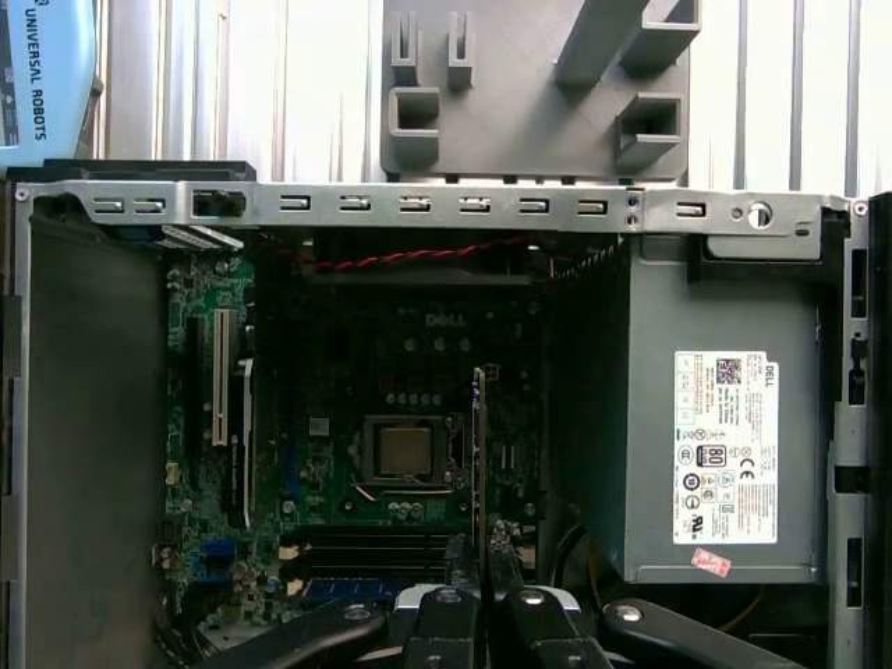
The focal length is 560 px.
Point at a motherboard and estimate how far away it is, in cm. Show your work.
Pixel: (324, 473)
Edges: (167, 438), (539, 455)
Apparent size = √((539 - 167)² + (455 - 438)²) = 372 px
Real size ≈ 24.2 cm
Distance = focal length × real size / apparent size = 560 × 24.2 / 372 = 36.4 cm
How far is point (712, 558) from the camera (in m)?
0.220
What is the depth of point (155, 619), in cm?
34.2
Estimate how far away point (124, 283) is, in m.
0.317
